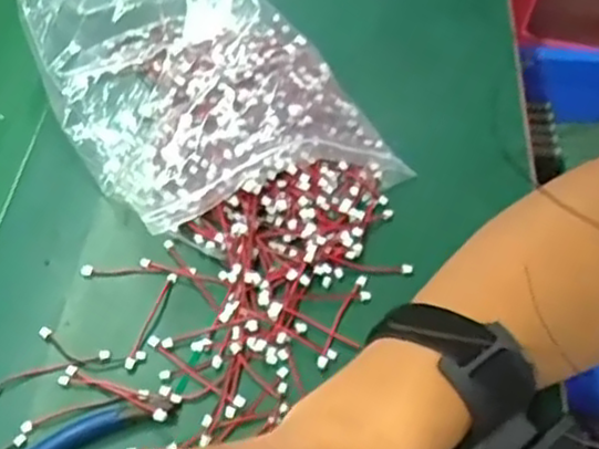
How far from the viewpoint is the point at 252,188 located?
1.287 feet

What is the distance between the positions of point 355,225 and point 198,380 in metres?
0.119

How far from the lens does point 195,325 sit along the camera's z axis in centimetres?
37.6

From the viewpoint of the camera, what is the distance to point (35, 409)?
34.4 centimetres

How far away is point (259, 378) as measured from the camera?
1.172ft

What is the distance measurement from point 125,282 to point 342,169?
5.37 inches

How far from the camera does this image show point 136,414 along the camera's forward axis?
0.338 meters

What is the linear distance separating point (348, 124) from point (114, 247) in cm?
15.7

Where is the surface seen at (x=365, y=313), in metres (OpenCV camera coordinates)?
(0.033, 0.045, 0.388)

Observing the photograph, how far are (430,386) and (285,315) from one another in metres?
0.108

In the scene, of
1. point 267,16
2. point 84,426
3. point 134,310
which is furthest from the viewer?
point 267,16

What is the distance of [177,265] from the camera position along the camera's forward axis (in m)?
0.396

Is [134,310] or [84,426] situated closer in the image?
[84,426]

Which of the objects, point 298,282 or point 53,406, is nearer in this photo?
point 53,406

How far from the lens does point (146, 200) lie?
41.4 centimetres

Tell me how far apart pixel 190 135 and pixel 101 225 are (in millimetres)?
69

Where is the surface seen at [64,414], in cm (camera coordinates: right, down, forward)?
(-10.7, 8.7, 34.2)

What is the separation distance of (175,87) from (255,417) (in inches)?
7.95

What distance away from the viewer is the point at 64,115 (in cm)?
43.3

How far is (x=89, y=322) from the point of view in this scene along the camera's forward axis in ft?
1.219

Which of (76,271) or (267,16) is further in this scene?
(267,16)

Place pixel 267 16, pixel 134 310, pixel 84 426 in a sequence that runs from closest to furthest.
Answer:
pixel 84 426 → pixel 134 310 → pixel 267 16

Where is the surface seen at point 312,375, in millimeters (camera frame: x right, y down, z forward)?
(6, 72, 362)
